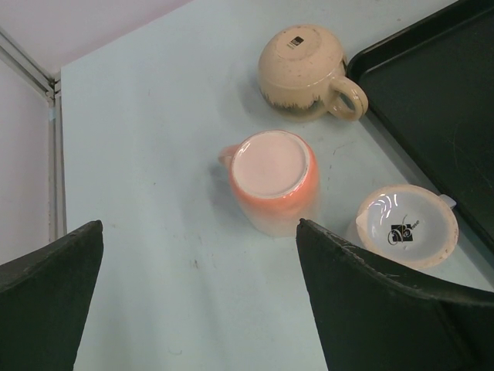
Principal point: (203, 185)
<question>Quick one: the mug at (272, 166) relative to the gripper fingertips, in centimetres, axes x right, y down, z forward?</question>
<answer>6.5, -3.7, 15.6</answer>
